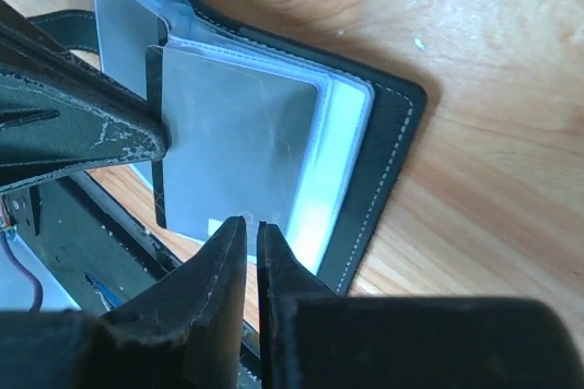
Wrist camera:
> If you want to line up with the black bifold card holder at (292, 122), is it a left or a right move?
right
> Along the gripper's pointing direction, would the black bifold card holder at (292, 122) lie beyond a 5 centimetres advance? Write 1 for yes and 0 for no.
0
